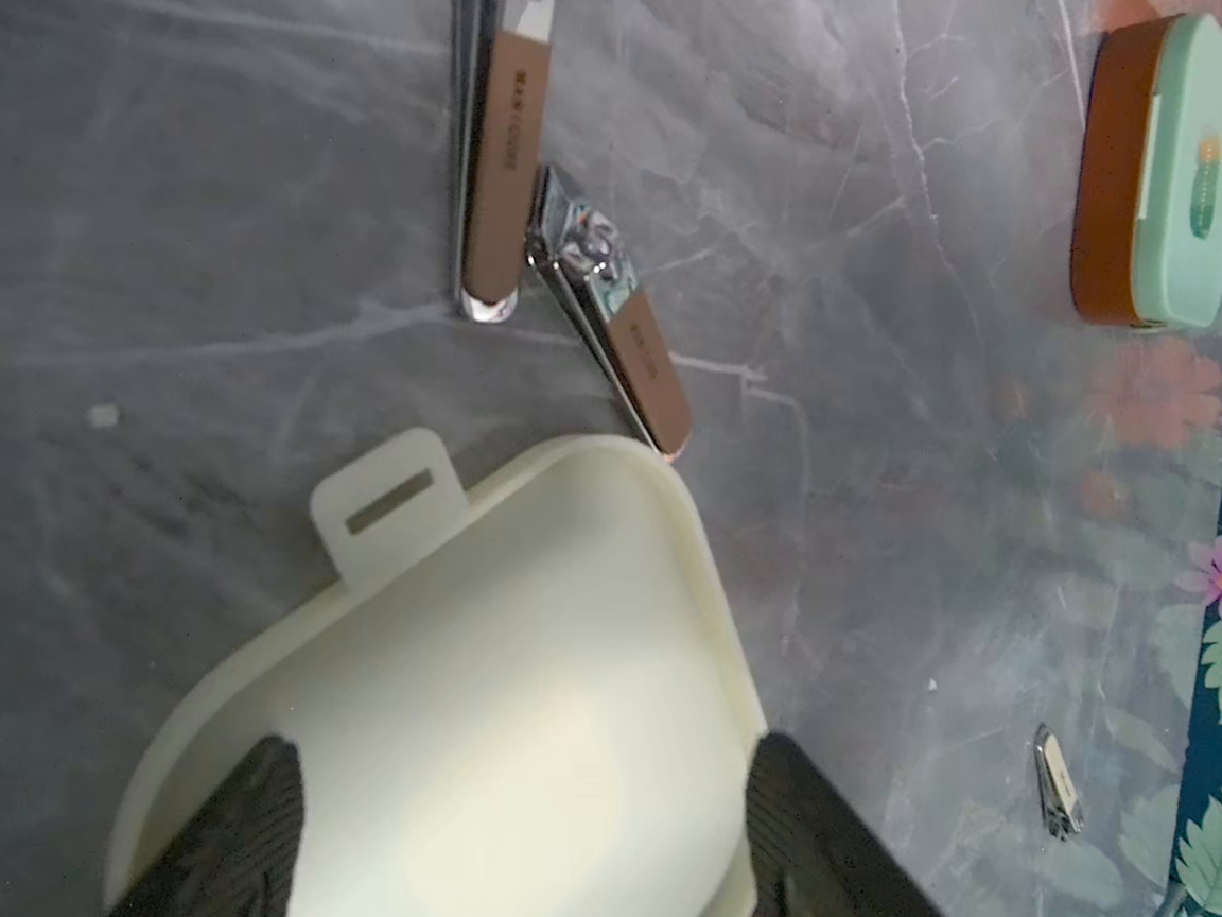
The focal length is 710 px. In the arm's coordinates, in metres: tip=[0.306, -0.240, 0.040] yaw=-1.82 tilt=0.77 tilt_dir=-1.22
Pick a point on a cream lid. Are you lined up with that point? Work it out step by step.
Cream lid: at (489, 663)
Spot straight below the gripper: (436, 691)
Gap right in the picture ≈ 0.010 m
Gap up in the picture ≈ 0.001 m
Picture right, in the arm's axes = (cos(yaw), sin(yaw)) = (cos(-1.82), sin(-1.82)) = (-0.247, -0.969)
Picture up, in the arm's axes = (-sin(yaw), cos(yaw)) = (0.969, -0.247)
Move = gap right · picture right + gap up · picture up = 0.010 · (-0.247, -0.969) + 0.001 · (0.969, -0.247) = (-0.002, -0.010) m
Goal = tip + move = (0.306, -0.240) + (-0.002, -0.010) = (0.304, -0.250) m
Distance to move = √((-0.002)² + (-0.010)²) = 0.010 m
Lined up (within 0.02 m)? 0.010 < 0.02, so yes
